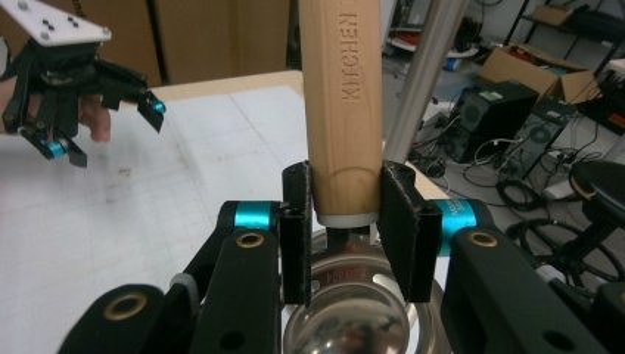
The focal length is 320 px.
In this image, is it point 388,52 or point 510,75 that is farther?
point 388,52

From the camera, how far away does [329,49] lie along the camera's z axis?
0.265ft

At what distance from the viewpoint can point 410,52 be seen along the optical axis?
2.709 metres

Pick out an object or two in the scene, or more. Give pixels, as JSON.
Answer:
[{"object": "pole", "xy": [423, 81]}]

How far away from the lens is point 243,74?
1965 mm

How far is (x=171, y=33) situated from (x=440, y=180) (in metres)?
1.546

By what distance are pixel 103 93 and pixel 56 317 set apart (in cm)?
23.1

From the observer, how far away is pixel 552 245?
124.5cm

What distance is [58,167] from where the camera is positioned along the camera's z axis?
426 mm

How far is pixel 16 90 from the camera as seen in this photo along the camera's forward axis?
0.303 meters

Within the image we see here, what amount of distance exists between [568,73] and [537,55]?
0.307 m

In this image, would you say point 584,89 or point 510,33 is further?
point 510,33

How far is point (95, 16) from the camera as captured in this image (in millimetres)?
1510

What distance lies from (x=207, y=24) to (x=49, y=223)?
1.601m

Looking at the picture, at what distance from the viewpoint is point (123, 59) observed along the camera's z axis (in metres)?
1.677

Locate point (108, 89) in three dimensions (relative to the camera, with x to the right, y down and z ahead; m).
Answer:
(-0.226, -0.097, 0.353)

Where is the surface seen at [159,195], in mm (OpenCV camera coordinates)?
(-195, 24, 409)

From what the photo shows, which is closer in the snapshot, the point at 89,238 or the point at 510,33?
the point at 89,238
